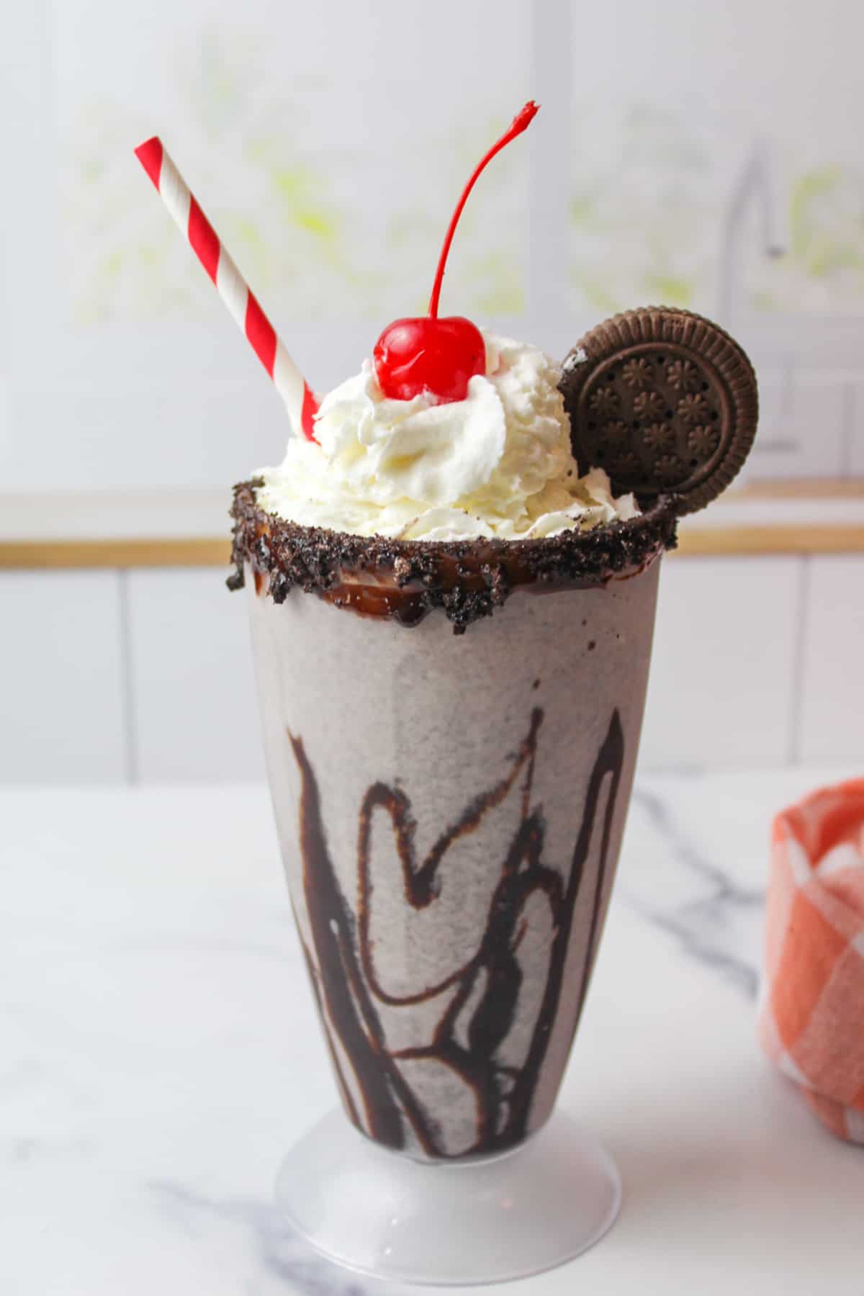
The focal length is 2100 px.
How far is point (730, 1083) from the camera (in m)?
0.530
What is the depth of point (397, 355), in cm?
45.4
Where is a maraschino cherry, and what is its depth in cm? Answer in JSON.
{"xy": [434, 336], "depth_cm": 45.2}
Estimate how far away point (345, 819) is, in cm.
45.9
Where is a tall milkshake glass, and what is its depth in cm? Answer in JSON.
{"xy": [450, 876], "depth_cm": 45.7}
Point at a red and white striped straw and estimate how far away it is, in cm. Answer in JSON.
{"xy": [231, 285], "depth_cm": 47.1}
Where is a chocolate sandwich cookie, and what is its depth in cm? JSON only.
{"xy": [662, 405], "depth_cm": 47.0}
